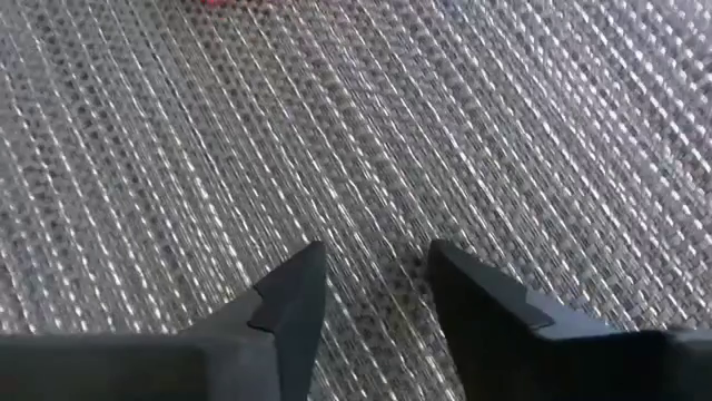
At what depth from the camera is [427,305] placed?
0.377 ft

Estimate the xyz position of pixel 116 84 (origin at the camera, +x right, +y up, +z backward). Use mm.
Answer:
(-87, 42, -130)

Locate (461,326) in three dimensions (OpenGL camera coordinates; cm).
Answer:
(2.5, -2.9, -8.4)

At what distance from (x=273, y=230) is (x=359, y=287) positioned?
3.4 centimetres

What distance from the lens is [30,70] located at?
132mm

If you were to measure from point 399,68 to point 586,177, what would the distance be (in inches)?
2.95

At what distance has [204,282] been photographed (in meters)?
0.117

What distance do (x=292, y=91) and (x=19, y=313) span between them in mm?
115

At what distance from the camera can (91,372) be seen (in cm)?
3.5

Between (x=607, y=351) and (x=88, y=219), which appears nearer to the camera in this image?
(x=607, y=351)

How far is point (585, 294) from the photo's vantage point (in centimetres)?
11.5

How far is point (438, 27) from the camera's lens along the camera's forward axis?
5.29 inches

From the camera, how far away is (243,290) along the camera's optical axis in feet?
0.382

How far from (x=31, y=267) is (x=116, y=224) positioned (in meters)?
0.030

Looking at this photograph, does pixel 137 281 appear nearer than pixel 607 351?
No

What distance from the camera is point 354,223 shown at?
0.120 m

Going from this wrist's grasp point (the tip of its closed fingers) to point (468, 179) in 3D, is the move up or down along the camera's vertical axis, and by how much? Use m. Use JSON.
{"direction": "up", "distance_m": 0.026}

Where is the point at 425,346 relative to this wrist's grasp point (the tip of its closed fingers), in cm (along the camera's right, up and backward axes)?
(1.1, -2.7, -0.4)

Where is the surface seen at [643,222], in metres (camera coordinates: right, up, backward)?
(0.096, -0.007, -0.120)

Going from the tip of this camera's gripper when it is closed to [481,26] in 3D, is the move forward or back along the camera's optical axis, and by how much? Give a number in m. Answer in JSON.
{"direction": "forward", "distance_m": 0.025}

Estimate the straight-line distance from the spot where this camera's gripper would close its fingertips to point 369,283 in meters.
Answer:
0.012

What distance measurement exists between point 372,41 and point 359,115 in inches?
1.16

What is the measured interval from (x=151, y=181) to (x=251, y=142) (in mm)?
37

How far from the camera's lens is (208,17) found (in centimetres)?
13.5
